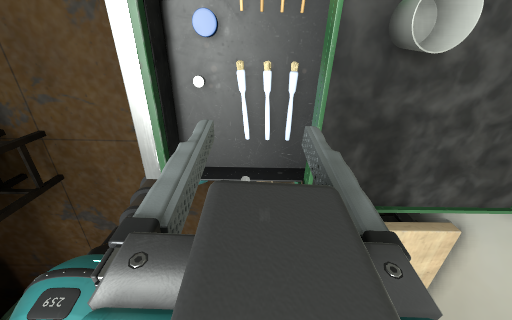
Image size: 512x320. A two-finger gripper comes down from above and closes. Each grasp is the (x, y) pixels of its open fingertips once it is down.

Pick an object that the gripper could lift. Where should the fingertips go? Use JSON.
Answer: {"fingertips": [[280, 98], [301, 98]]}

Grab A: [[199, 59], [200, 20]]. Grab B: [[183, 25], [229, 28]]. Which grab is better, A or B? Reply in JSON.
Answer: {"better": "B", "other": "finger_hits_object"}

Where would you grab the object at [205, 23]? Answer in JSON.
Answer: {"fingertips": [[199, 41], [214, 4]]}

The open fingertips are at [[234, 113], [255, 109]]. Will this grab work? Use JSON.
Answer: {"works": true}

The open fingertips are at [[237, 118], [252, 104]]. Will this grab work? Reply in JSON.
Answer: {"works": false, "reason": "slips"}

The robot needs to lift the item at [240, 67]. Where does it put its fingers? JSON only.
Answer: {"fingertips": [[229, 99], [257, 97]]}

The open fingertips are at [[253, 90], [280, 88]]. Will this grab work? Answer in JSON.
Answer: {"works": true}

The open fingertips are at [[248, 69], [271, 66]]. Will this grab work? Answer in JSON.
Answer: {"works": false, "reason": "off_balance"}

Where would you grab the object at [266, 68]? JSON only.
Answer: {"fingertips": [[259, 105], [275, 104]]}

